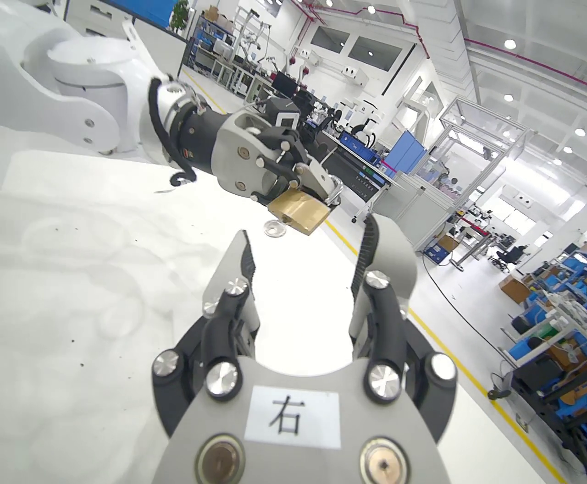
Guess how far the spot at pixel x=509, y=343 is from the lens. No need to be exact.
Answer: Roughly 2.5 m.
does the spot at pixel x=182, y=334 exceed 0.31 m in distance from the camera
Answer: no
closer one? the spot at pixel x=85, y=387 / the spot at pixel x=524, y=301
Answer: That's the spot at pixel x=85, y=387.
